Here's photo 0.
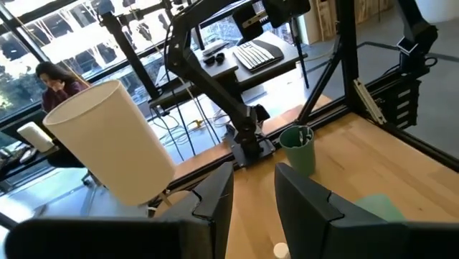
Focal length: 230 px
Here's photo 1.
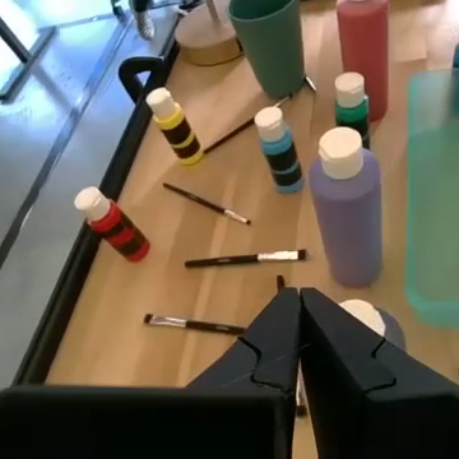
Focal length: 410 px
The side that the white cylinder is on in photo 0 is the left.
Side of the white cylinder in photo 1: right.
